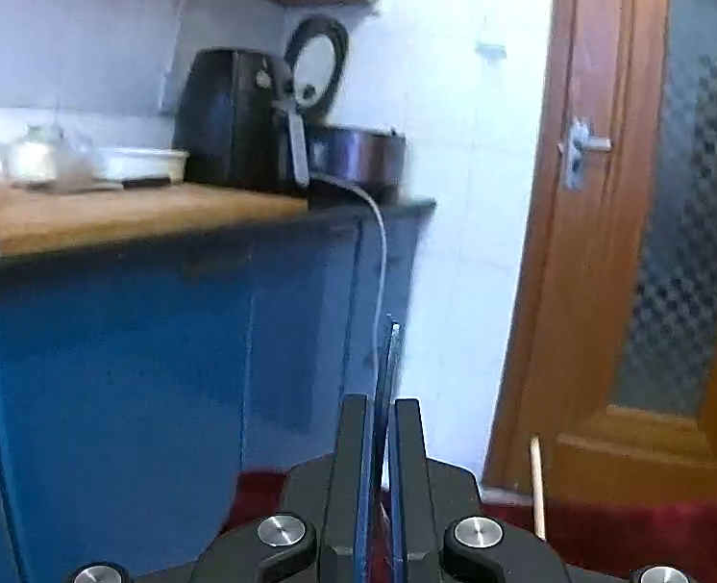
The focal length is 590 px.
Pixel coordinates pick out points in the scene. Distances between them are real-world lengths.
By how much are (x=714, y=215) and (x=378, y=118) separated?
93.4 centimetres

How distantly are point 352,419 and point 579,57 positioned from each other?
1.47 m

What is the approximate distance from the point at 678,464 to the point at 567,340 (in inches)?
18.74

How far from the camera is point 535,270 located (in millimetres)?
1475

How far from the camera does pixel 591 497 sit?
1502 mm

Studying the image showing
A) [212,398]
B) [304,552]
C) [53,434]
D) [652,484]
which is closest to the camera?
[304,552]

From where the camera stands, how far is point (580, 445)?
1.49m

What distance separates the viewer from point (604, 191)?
4.485 feet

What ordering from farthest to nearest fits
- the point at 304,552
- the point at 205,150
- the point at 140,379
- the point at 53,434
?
the point at 205,150
the point at 140,379
the point at 53,434
the point at 304,552

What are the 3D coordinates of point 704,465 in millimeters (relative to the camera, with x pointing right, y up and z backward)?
(924, -483, -1365)

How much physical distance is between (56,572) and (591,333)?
51.22 inches

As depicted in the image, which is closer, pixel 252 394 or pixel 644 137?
pixel 252 394

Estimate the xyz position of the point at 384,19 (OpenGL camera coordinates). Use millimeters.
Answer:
(68, 753, -1533)

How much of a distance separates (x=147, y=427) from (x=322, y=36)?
1110mm

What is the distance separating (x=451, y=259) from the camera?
1.59 metres

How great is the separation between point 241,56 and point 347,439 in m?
1.12

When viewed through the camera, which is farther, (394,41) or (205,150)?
(394,41)

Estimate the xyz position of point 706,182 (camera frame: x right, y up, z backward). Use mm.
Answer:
(855, 260, -1265)

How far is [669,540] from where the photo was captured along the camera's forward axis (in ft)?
1.56

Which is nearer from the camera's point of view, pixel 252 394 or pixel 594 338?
pixel 252 394

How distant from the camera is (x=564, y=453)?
1513 millimetres

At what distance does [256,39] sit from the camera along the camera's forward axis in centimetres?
153.6

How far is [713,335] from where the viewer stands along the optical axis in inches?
52.04
